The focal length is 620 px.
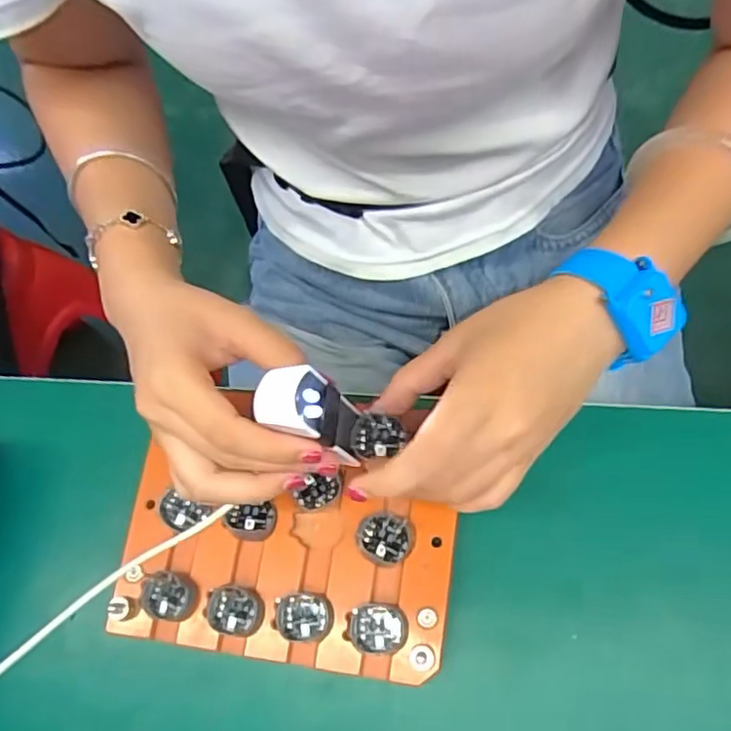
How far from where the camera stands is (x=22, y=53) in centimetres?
38.3

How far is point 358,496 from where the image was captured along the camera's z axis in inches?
10.36

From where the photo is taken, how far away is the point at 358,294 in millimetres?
475

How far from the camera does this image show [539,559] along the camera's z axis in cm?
33.0

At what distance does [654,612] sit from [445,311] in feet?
0.764

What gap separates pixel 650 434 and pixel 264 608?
0.239 m

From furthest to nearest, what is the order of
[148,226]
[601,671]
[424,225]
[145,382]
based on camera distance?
[424,225]
[148,226]
[601,671]
[145,382]

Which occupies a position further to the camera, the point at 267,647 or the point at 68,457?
the point at 68,457

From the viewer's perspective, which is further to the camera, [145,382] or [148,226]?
[148,226]

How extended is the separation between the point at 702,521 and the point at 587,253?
162mm

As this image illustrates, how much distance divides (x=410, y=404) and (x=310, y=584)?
0.378 ft

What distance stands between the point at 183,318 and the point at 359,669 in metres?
0.199

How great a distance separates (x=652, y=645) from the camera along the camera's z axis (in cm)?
30.7

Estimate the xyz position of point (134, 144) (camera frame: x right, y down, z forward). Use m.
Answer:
(-0.136, -0.127, 0.386)

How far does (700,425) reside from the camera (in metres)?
0.348

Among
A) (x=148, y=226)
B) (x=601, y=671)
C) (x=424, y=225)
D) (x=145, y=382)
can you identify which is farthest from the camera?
(x=424, y=225)

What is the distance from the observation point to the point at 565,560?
0.328 m

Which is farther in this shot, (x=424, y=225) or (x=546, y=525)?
(x=424, y=225)

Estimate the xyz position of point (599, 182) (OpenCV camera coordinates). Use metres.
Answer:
(0.173, -0.131, 0.472)

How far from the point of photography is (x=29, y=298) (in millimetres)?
786

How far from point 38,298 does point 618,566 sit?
0.746 m

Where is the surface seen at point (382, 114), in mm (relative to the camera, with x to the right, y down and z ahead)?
(8, -113, 301)

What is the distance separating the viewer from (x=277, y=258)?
521 mm
